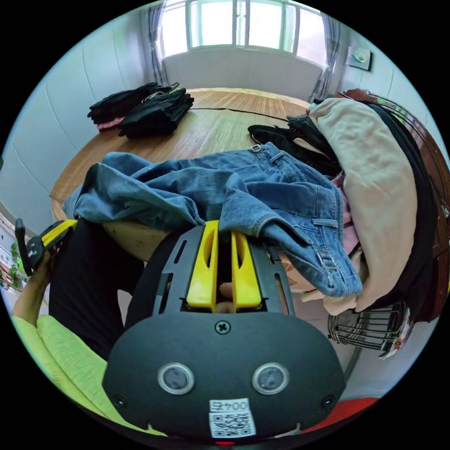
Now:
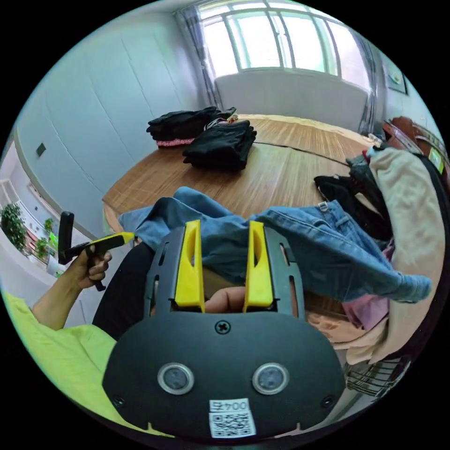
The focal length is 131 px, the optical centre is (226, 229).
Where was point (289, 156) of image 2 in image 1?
[226, 115]
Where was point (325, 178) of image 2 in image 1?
[259, 127]
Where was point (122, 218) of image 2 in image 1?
[65, 204]
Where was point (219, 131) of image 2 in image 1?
[155, 101]
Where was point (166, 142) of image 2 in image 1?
[106, 123]
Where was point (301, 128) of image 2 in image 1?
[244, 96]
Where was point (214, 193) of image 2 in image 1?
[145, 154]
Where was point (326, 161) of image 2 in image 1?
[265, 118]
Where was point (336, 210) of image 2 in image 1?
[270, 149]
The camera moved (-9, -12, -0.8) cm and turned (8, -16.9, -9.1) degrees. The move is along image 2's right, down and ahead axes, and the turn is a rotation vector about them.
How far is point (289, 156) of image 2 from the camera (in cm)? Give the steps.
Match in image 1: (226, 115)
Lens distortion: too large to triangulate
Depth ≈ 64.1 cm
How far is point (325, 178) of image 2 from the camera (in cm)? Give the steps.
Match in image 1: (259, 127)
Lens distortion: too large to triangulate
Depth ≈ 46.1 cm
